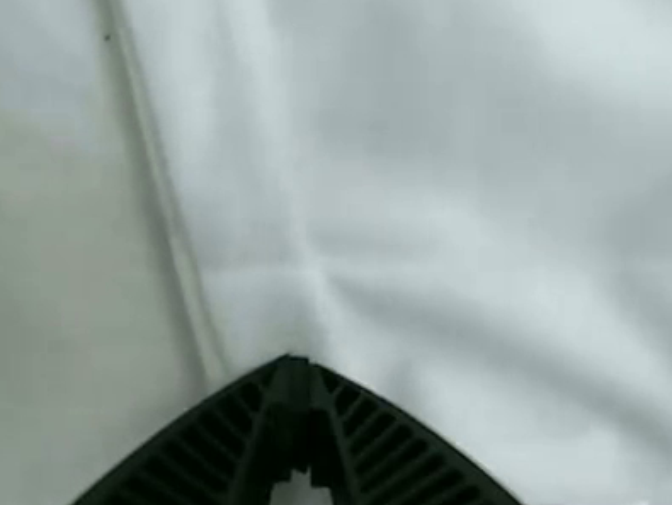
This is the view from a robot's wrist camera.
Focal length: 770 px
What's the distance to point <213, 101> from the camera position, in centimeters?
Close to 12.4 centimeters.
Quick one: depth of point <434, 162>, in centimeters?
Maybe 13.2 centimeters.
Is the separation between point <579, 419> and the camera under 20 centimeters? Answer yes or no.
Yes
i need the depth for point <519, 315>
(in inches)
It's about 5.4 inches away.
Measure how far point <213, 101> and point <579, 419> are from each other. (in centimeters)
Straight line: 8.8 centimeters.
